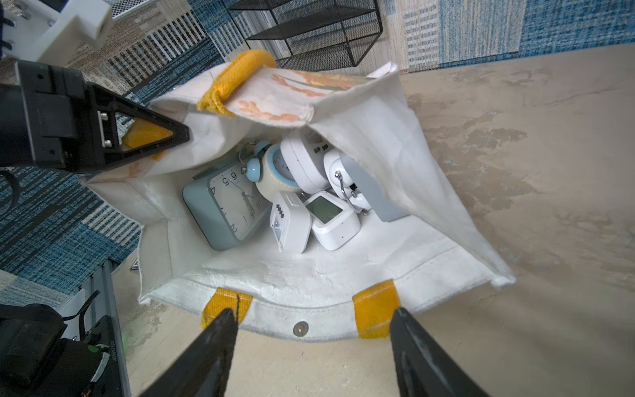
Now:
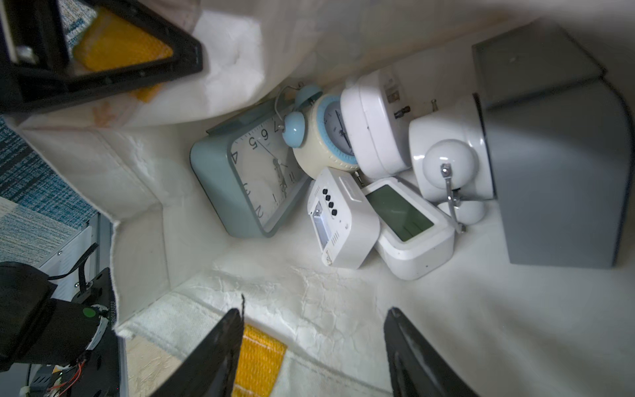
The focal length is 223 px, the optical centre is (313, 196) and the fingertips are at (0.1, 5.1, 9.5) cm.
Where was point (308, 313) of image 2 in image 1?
[268, 280]
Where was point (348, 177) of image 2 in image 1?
[293, 194]
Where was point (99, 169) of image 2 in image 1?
[129, 201]
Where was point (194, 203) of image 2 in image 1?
[186, 223]
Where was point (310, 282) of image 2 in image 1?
[271, 266]
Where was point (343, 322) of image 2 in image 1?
[291, 281]
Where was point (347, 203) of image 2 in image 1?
[288, 207]
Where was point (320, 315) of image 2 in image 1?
[276, 280]
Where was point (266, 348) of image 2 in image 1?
[239, 298]
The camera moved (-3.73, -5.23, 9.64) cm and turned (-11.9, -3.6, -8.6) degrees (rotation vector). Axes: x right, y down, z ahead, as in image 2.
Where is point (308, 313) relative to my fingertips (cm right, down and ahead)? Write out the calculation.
In image 1: (268, 280)
Lens distortion: small
With the camera's turn undone = (268, 280) rotated by (11.9, 3.6, 8.6) degrees = (276, 224)
Disparity in y = 224 - 313 = -89 px
Pixels from centre = 224 - 196 = 28 px
Depth = (focal length × move down - pixels from centre × move ahead) / disparity = (223 × (-5.23) - 28 × 9.64) / (-89) = (-1166.29 - 269.92) / (-89) = -1436.21 / (-89) = 16.1 cm
Right of the camera ≈ -0.4 cm
Down from the camera ≈ 7.9 cm
From the fingertips = (right, down, depth) - fingertips = (-0.4, 7.9, 16.1) - (0.1, 5.1, 9.5) = (-0.5, 2.8, 6.6) cm
Between the fingers? no
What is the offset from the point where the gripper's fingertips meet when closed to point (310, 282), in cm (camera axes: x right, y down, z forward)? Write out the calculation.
In image 1: (271, 266)
Lens distortion: small
With the camera's turn undone = (271, 266) rotated by (11.9, 3.6, 8.6) degrees = (281, 212)
Disparity in y = 212 - 282 = -70 px
Pixels from centre = 212 - 196 = 16 px
Depth = (focal length × move down - pixels from centre × move ahead) / disparity = (223 × (-5.23) - 16 × 9.64) / (-70) = (-1166.29 - 154.24) / (-70) = -1320.53 / (-70) = 18.9 cm
Right of the camera ≈ -0.3 cm
Down from the camera ≈ 6.7 cm
From the fingertips = (right, down, depth) - fingertips = (-0.3, 6.7, 18.9) - (0.1, 5.1, 9.5) = (-0.4, 1.6, 9.4) cm
Between the fingers? no
